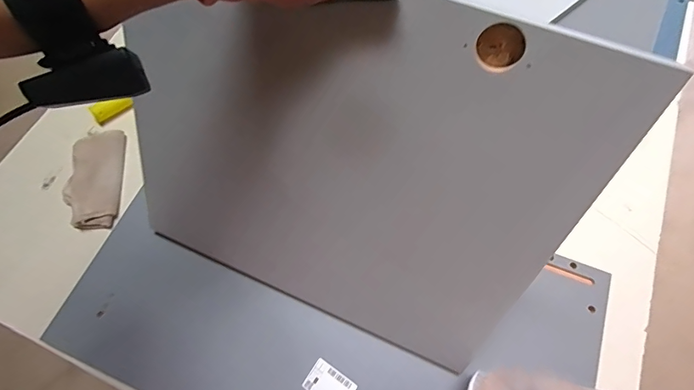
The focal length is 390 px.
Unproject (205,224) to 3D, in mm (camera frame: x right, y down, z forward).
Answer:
(-208, 43, 567)

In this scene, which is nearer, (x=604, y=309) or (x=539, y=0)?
(x=604, y=309)

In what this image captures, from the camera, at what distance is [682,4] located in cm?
63.8

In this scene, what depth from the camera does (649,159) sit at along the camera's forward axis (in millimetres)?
618

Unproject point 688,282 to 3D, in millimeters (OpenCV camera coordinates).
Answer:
(1119, 287, 1267)

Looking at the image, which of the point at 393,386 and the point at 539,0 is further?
the point at 539,0

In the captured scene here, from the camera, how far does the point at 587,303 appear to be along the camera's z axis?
1.731ft

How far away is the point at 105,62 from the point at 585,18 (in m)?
0.650

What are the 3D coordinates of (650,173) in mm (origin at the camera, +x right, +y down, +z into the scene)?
(482, -33, 612)

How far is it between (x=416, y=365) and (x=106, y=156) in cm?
55.5

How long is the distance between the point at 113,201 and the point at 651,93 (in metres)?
0.667

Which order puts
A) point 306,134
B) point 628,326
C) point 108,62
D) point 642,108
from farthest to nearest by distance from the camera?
point 628,326
point 306,134
point 642,108
point 108,62

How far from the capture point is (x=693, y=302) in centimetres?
122.5

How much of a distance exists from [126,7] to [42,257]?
500mm

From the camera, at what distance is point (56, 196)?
2.049 ft

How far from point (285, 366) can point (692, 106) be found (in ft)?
6.398

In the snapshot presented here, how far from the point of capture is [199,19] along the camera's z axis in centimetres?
34.5

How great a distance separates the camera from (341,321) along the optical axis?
524mm

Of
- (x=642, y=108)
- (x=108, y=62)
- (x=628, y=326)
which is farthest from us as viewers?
(x=628, y=326)

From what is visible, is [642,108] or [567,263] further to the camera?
[567,263]

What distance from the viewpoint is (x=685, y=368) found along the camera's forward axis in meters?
1.140

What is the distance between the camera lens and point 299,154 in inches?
18.84

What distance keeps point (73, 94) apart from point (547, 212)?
38.9 cm
